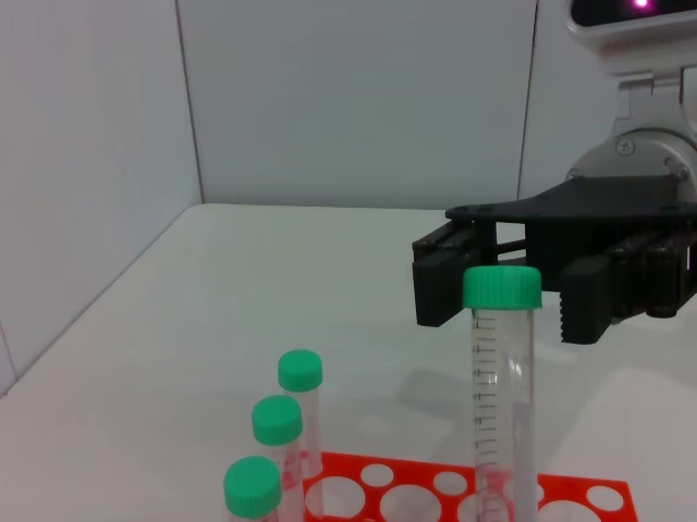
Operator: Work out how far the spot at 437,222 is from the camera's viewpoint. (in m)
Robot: 0.737 m
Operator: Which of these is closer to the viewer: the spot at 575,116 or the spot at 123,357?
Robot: the spot at 123,357
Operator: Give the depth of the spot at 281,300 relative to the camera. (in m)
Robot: 0.585 m
